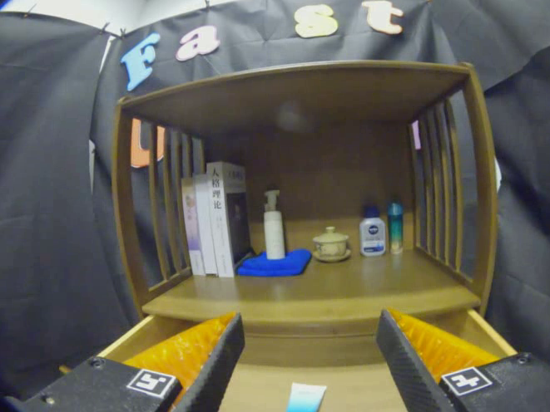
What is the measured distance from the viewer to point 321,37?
3.345 feet

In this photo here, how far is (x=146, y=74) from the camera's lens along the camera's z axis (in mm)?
1084

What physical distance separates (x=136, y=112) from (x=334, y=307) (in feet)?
1.63

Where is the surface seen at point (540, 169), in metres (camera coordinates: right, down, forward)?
(0.764, -0.132, 0.478)

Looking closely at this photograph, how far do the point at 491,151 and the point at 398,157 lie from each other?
35.7 cm

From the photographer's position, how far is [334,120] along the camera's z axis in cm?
57.0

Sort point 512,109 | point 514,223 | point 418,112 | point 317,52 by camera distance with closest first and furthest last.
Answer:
1. point 418,112
2. point 512,109
3. point 514,223
4. point 317,52

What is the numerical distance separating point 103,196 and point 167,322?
974 millimetres

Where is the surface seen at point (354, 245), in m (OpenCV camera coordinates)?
(0.197, 0.113, 0.641)

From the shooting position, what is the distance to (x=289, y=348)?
0.41 metres

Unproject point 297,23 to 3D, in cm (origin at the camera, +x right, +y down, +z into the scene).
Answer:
(6.6, -105.4, 103.5)

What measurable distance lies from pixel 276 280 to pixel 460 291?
33.6 cm

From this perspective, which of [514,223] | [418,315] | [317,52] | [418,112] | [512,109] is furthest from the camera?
[317,52]

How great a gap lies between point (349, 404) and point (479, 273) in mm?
276

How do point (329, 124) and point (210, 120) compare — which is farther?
point (329, 124)

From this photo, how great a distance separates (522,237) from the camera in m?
0.59

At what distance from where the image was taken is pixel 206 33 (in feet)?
3.55

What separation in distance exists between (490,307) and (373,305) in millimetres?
828

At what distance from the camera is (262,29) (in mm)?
1059

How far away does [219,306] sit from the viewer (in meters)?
0.39

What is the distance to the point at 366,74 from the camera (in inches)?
12.95

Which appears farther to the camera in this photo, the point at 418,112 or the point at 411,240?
the point at 411,240

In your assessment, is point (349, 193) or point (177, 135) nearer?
point (177, 135)
